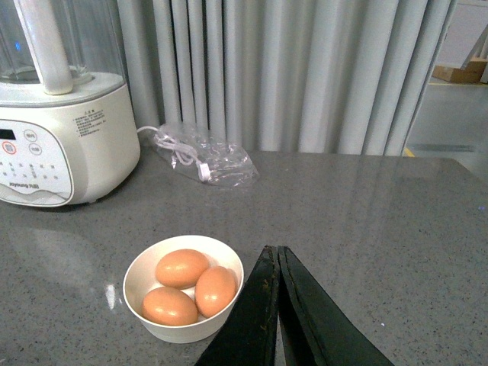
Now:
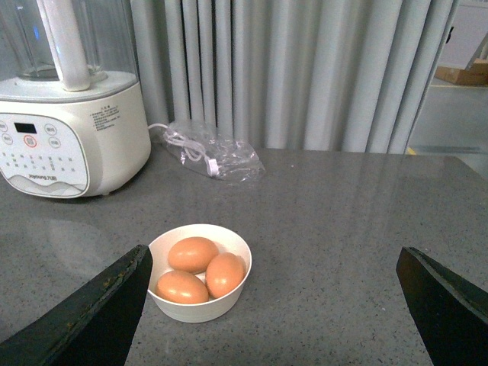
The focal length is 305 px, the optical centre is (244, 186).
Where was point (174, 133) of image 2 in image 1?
[165, 135]
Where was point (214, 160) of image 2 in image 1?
[206, 165]
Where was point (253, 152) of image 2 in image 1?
[246, 156]
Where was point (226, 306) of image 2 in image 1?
[217, 324]
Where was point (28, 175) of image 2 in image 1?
[8, 183]
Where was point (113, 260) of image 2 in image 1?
[98, 274]
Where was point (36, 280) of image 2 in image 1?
[15, 297]
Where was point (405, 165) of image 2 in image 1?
[402, 168]
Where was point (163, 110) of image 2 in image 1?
[153, 112]
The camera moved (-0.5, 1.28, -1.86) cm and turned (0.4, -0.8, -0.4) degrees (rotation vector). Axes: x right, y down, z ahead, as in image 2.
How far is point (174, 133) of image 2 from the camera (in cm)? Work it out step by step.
In image 1: (165, 135)
Lens distortion: small
Corrected for the turn = (165, 135) rotated by (-0.4, 0.8, 0.4) degrees = (170, 137)
Shift in x = 170 - 174 = -4 px, too small to triangulate
Depth: about 65.4 cm
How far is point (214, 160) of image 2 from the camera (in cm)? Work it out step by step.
In image 1: (206, 165)
Lens distortion: small
Corrected for the turn = (206, 165) rotated by (-0.4, 0.8, 0.4) degrees = (210, 167)
Shift in y = 167 - 160 = 7 px, too small to triangulate
Depth: about 57.5 cm
